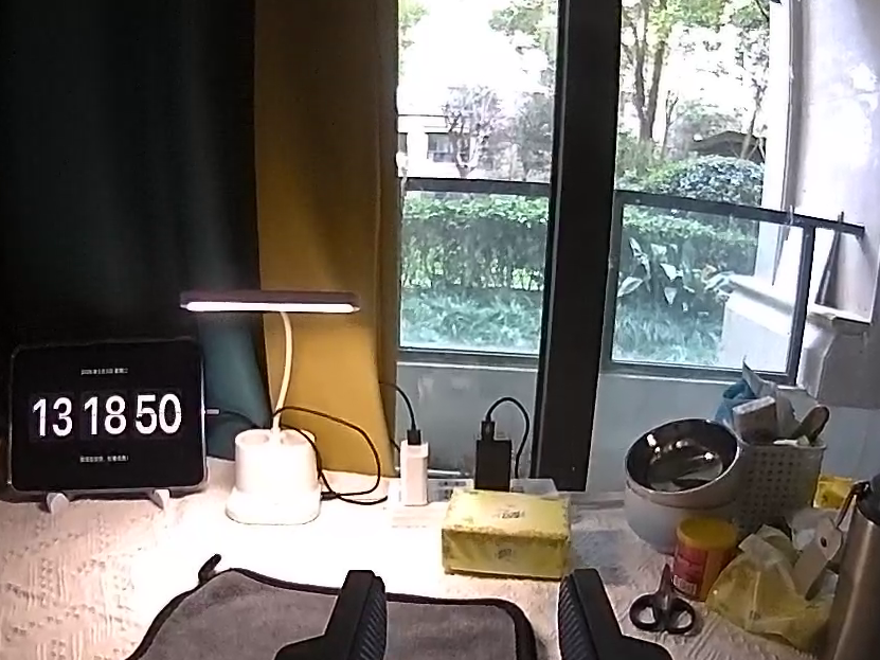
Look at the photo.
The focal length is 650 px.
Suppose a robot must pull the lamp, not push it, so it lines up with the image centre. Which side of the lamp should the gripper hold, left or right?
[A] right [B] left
A
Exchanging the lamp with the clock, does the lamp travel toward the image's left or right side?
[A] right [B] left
B
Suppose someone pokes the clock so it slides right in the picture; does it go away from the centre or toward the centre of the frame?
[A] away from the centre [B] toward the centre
B
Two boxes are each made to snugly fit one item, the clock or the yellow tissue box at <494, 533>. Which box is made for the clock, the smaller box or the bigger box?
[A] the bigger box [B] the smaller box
A
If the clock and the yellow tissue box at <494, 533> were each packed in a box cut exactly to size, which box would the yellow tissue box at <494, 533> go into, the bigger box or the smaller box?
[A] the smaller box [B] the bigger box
A
